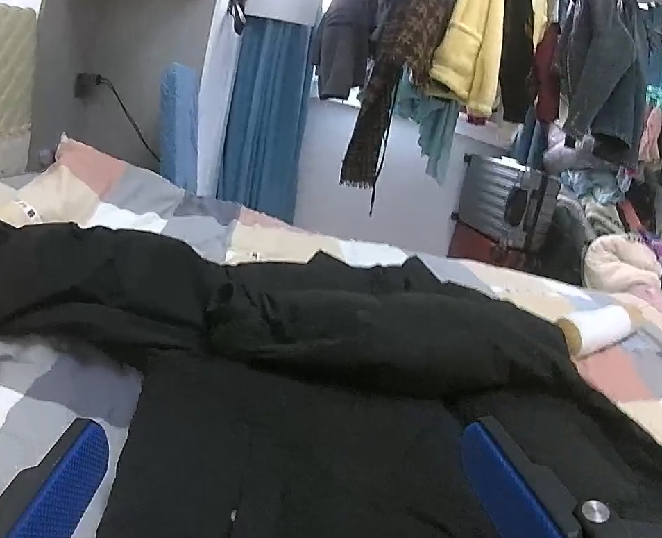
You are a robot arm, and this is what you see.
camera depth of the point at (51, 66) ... 0.98 m
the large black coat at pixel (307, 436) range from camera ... 0.32 m
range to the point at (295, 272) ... 0.63 m
